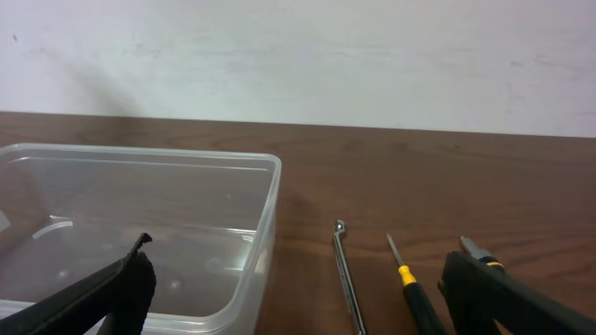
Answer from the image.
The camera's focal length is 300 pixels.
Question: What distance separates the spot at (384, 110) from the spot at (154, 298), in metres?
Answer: About 0.490 metres.

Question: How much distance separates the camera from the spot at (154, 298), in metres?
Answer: About 0.281 metres.

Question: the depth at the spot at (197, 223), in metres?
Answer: About 0.365 metres.

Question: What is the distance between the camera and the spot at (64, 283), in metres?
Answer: About 0.296 metres.

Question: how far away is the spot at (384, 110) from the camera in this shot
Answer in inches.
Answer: About 23.1 inches.

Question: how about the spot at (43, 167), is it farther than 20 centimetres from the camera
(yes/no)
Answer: Yes.

